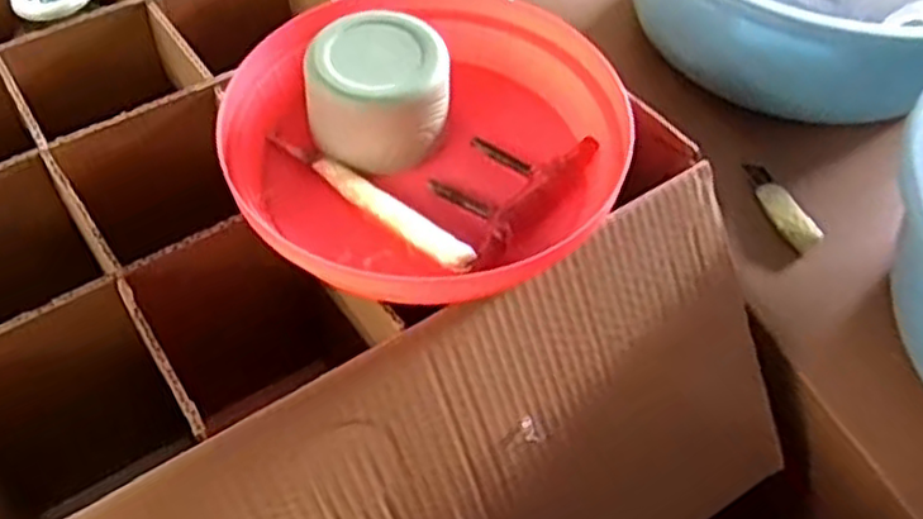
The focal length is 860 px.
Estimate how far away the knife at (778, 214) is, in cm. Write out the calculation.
Edge pixels: (742, 165), (814, 246)
Actual size parallel to the image plane ≈ 8.7 cm
Size in the image = √((814 − 742)² + (246 − 165)²) = 108 px
Distance from the camera = focal length × actual size ÷ size in the image = 860 × 8.7 ÷ 108 = 69.3 cm
